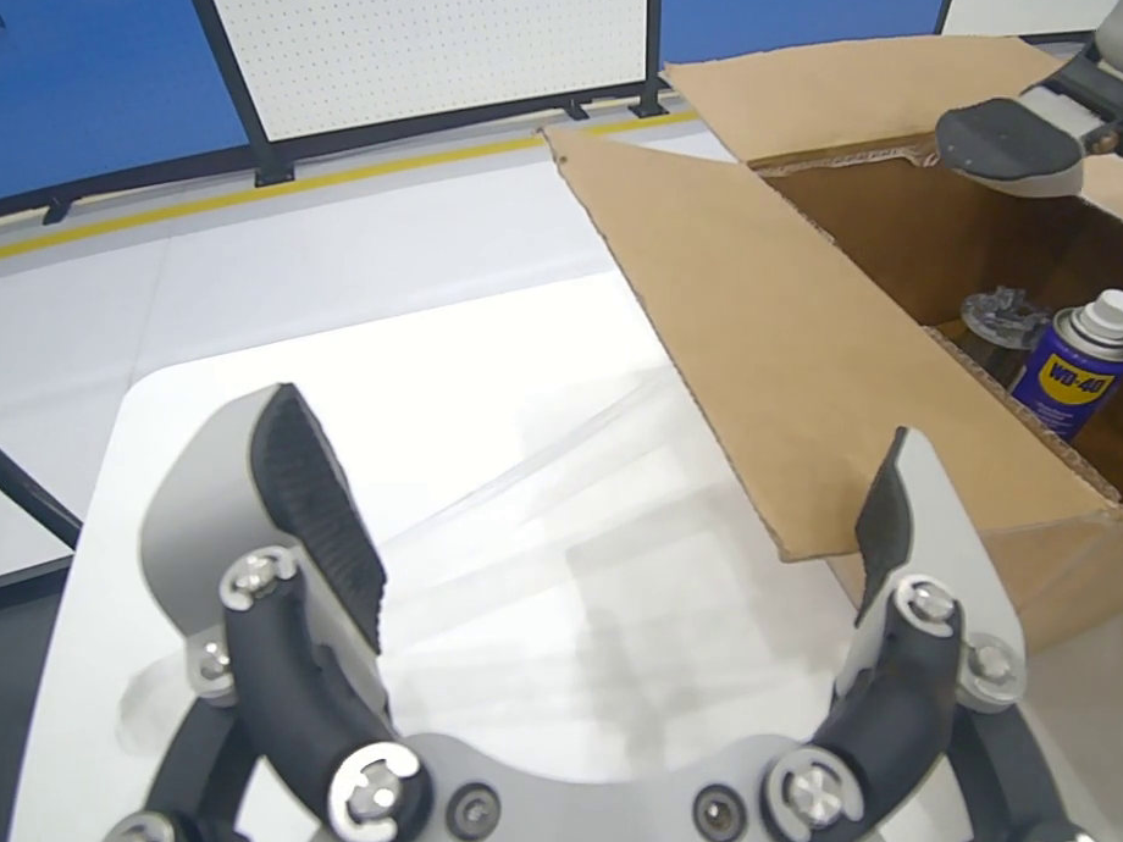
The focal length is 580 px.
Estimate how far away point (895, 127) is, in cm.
33.5
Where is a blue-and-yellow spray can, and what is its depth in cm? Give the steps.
Pixel: (1077, 366)
Edges: (1046, 327), (1118, 384)
Apparent span = √((1118 - 1046)² + (384 - 327)²) = 92 px
True span ≈ 4.6 cm
Depth = focal length × true span / apparent span = 580 × 4.6 / 92 = 29.0 cm
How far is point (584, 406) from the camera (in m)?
0.41
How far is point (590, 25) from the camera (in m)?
2.18
